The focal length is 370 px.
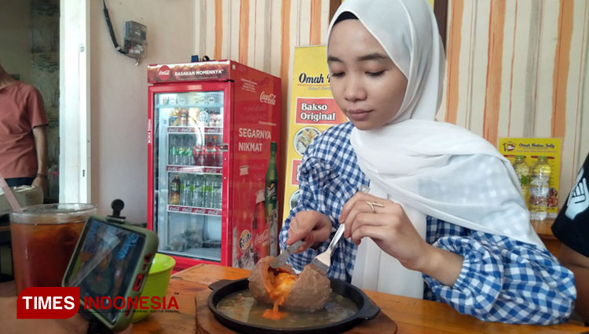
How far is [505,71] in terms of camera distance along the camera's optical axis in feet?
9.85

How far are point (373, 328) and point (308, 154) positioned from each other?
83 cm

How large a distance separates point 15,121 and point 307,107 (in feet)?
7.86

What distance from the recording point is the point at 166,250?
10.8 ft

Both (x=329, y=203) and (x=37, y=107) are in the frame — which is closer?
(x=329, y=203)

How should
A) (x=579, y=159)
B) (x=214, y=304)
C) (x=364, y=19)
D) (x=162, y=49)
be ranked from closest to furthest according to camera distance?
(x=214, y=304), (x=364, y=19), (x=579, y=159), (x=162, y=49)

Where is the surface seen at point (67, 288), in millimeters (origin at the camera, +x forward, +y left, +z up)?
(639, 395, -211)

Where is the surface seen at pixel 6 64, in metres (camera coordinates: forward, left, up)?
(5.05, 3.96, 1.41)

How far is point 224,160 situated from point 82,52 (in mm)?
1353

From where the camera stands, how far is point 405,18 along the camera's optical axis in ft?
3.37

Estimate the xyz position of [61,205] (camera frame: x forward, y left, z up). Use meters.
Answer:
(0.85, 0.54, -0.09)

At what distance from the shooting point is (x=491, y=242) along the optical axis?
94 centimetres

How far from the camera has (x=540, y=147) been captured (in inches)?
114

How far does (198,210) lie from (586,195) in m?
2.68

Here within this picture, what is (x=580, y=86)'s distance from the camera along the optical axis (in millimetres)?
2795

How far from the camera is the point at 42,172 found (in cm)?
304

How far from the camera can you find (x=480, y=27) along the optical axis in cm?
307

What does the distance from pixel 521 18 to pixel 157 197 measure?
3.36m

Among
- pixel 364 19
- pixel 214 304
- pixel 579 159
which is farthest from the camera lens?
pixel 579 159

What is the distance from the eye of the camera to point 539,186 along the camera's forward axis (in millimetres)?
2627

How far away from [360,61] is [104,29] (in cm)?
279

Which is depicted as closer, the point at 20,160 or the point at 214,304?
the point at 214,304

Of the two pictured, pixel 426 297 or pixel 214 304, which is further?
pixel 426 297
